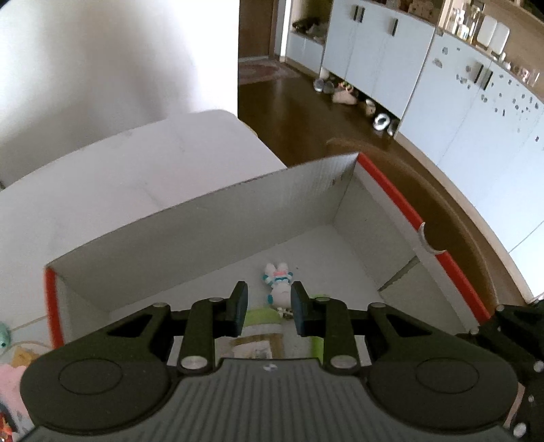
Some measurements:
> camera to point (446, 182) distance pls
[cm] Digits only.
147.7
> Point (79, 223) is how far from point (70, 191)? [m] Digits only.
0.079
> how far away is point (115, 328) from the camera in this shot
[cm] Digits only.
7.1
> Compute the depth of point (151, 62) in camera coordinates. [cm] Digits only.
78.6
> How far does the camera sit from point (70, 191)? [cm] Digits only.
31.8
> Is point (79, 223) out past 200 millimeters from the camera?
Yes.
